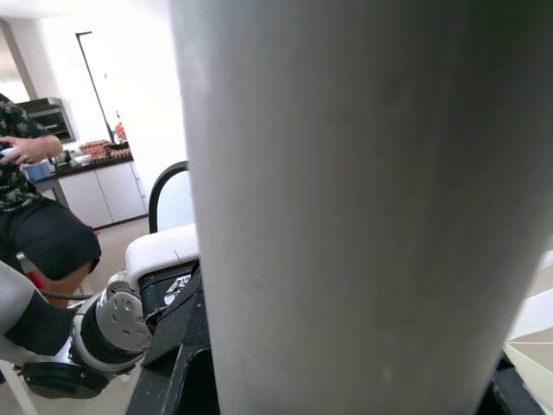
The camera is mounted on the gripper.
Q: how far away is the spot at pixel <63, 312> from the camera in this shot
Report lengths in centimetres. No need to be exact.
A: About 29cm.
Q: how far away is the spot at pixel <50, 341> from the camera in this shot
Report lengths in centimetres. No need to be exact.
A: About 27cm.
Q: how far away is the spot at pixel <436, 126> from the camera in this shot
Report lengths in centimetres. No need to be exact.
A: About 4cm.
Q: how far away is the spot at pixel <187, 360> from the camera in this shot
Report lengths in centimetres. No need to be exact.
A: About 6cm.
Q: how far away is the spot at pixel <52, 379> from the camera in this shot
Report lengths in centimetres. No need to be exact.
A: About 27cm.
